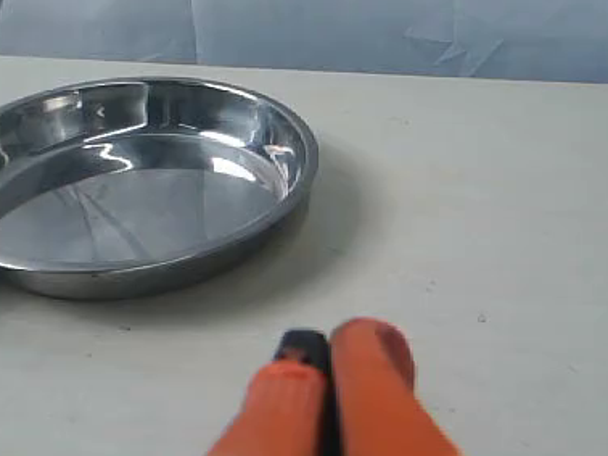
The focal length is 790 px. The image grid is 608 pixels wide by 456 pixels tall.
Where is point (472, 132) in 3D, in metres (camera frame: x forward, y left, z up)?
(0.590, -0.127, 0.072)

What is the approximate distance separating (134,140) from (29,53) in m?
0.302

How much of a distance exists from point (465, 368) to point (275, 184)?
7.45 inches

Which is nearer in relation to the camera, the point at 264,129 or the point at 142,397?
the point at 142,397

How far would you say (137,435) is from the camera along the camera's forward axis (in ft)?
1.187

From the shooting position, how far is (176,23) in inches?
29.54

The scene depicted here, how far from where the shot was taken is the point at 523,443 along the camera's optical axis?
0.356 metres

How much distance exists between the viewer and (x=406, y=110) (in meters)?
0.620

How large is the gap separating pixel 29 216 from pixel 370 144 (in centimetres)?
23.8

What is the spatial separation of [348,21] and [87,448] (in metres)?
0.477

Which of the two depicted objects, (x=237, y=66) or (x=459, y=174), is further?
(x=237, y=66)

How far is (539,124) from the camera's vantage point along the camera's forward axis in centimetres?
59.9

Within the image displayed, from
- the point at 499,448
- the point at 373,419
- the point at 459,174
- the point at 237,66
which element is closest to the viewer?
the point at 373,419

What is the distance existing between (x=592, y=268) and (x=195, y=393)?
0.236m

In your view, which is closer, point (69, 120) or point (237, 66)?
point (69, 120)

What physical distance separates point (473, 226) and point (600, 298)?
90 mm

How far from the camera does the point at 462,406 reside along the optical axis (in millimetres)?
374

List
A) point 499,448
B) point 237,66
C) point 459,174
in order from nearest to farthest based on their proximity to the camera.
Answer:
point 499,448 < point 459,174 < point 237,66

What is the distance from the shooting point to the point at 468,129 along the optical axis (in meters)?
0.595

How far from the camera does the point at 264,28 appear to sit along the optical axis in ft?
2.415

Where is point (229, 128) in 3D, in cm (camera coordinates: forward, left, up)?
(56.9, 5.4, 7.2)

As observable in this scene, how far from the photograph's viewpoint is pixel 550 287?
0.442 meters

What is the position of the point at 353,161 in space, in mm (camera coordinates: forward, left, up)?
(556, -35, 47)
